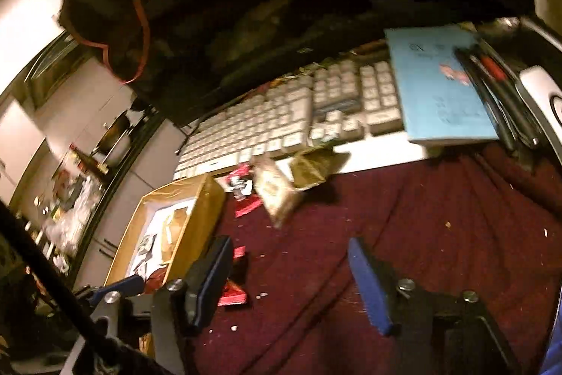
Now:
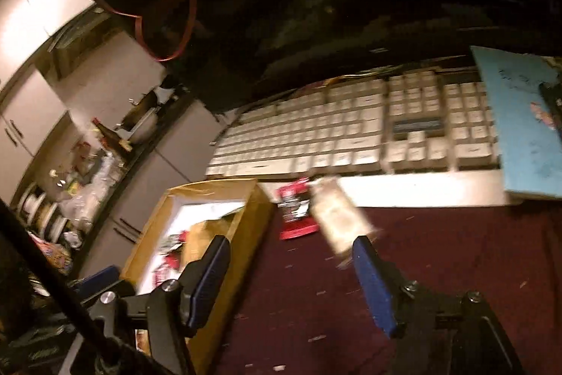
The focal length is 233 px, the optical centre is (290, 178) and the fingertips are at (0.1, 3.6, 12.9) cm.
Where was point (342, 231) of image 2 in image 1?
[274, 198]
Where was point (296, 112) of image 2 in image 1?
[241, 114]
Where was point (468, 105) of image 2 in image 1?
[380, 81]
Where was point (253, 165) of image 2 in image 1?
[208, 163]
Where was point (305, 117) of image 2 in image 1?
[247, 117]
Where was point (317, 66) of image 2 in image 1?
[261, 71]
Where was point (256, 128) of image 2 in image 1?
[211, 133]
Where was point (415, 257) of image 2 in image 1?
[336, 215]
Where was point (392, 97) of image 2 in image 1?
[316, 88]
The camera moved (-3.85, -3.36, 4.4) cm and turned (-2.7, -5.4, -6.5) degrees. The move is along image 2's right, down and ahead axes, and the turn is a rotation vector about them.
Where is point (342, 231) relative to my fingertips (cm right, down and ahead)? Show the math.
Match in image 1: (274, 198)
Lens distortion: small
Corrected for the turn = (274, 198) rotated by (2.7, 5.4, 6.5) degrees = (294, 186)
Parallax in x = 294 − 342 = -48 px
Pixels from centre = 294 − 290 = 4 px
Depth = (focal length × move right − pixels from centre × move ahead) / parallax = (233 × (-3.85) − 4 × 4.4) / (-48) = (-897.05 − 17.6) / (-48) = -914.65 / (-48) = 19.1 cm
Right of the camera ≈ 4.4 cm
Down from the camera ≈ 4.5 cm
Offset = (right, down, depth) − fingertips = (4.4, 4.5, 19.1) − (0.1, 3.6, 12.9) = (4.3, 0.9, 6.2) cm
Is that point where the fingertips would close? no
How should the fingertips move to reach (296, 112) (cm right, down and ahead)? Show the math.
Match in image 1: (241, 114)
Lens distortion: too large to triangulate
Estimated depth ≈ 30.5 cm
Right of the camera ≈ 0.8 cm
Down from the camera ≈ -9.0 cm
Offset = (right, down, depth) − fingertips = (0.8, -9.0, 30.5) − (0.1, 3.6, 12.9) = (0.7, -12.6, 17.6) cm
Is that point where the fingertips would close? no
